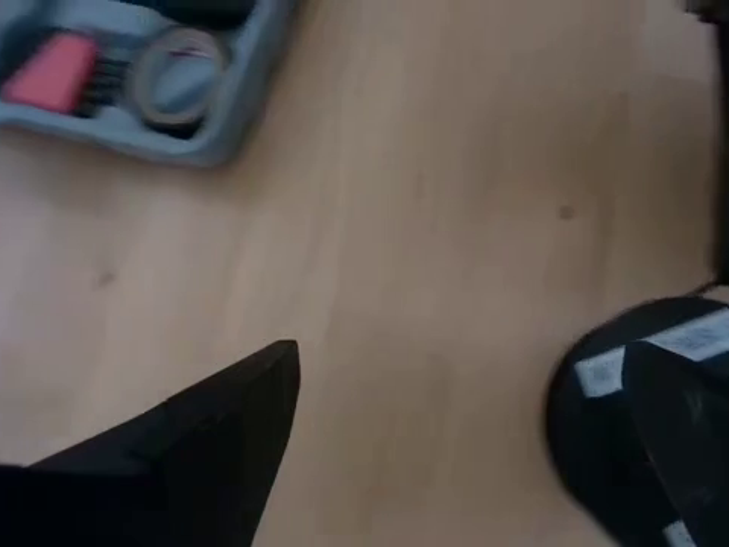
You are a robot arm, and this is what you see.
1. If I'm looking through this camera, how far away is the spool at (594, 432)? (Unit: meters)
0.12
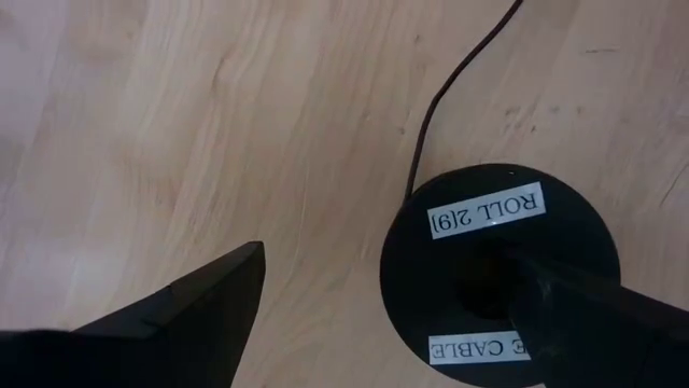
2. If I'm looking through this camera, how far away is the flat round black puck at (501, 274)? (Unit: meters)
0.10
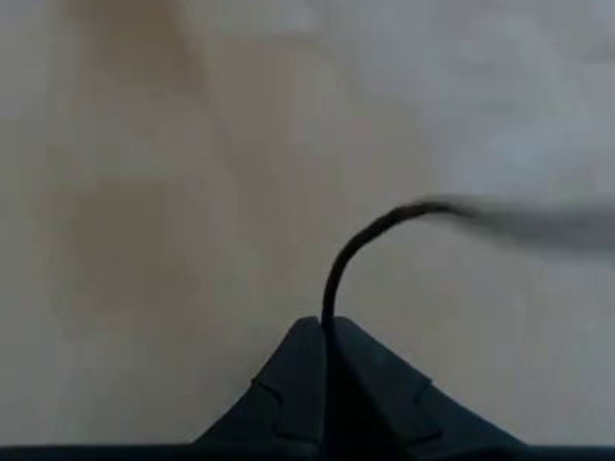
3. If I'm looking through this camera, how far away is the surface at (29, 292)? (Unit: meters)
0.11
